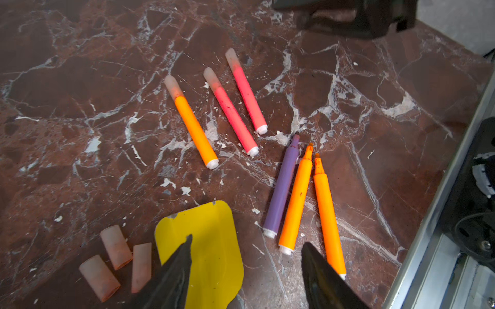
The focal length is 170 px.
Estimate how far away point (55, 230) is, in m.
0.175
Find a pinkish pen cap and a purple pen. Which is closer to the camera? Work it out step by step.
Pinkish pen cap: at (98, 276), depth: about 15.6 cm
Purple pen: at (281, 192), depth: about 19.3 cm
Compare the depths: 15.6 < 19.3
Closer: pinkish pen cap
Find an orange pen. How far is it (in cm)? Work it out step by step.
Location: (299, 189)
Edge pixels: (284, 254), (309, 144)
Apparent size = sqrt((309 - 284)^2 + (254 - 144)^2) = 113 px
Real size: about 12.0 cm
Distance from the camera = focal length * real size / apparent size = 170 * 12.0 / 113 = 18.1 cm
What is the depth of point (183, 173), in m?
0.204
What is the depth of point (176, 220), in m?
0.167
